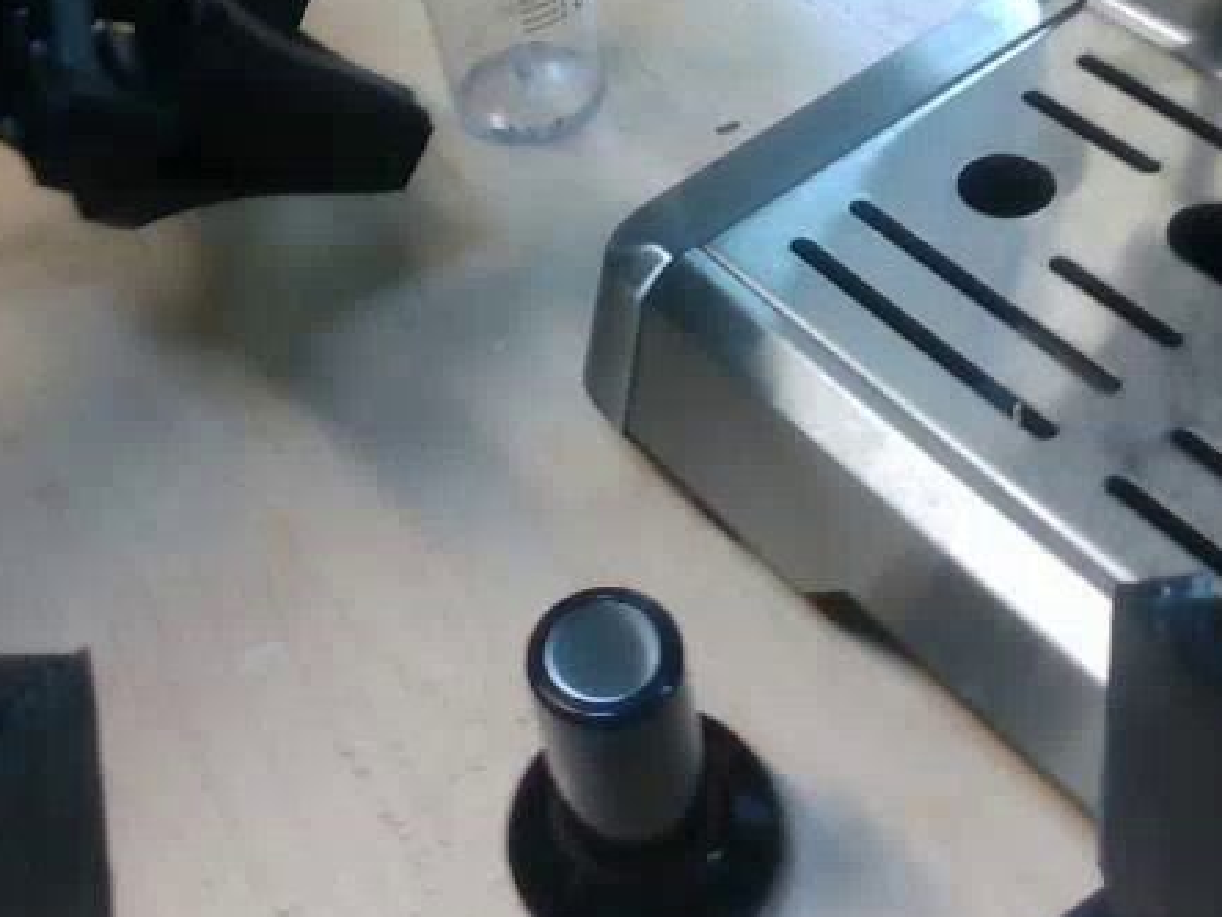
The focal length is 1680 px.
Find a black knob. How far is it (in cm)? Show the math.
Pixel: (648, 827)
Opposite edges: (518, 788), (772, 788)
Span in pixels = 772 - 518 = 254 px
Actual span ≈ 4.6 cm
Distance from the camera = focal length · actual span / span in pixels = 1680 · 4.6 / 254 = 30.4 cm
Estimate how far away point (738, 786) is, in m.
0.30
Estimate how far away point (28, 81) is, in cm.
31.4
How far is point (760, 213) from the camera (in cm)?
33.5
